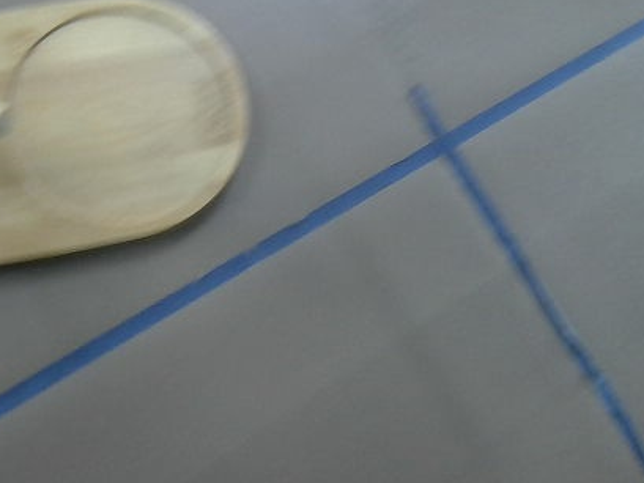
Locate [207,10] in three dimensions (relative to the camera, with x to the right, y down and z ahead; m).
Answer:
(-0.068, -0.136, 0.430)

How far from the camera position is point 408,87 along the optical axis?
1.476ft

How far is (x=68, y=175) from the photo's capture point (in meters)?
0.38

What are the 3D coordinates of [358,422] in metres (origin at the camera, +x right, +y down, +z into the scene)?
(0.019, 0.097, 0.393)

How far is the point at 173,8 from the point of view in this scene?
0.42 meters

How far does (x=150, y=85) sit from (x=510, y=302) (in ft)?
0.79

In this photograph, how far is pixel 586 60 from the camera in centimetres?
48.4

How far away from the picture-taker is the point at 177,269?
0.39 m

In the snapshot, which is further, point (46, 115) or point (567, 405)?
point (567, 405)

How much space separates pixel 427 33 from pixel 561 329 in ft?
0.65

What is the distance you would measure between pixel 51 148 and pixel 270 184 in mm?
120

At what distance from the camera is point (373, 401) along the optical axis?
39.8cm

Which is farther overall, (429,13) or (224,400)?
(429,13)

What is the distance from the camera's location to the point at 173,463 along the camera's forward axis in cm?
36.6

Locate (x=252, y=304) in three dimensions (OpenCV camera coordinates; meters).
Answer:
(-0.038, 0.034, 0.396)

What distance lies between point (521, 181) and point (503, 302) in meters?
0.08

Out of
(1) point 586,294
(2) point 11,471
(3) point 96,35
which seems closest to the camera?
(2) point 11,471

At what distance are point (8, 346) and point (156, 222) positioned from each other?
98mm

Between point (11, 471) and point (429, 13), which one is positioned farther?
point (429, 13)

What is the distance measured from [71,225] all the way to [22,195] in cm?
2.9

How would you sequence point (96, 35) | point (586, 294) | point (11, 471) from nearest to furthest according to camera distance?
point (11, 471) → point (96, 35) → point (586, 294)

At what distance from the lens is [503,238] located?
17.29 inches

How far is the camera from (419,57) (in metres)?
0.46
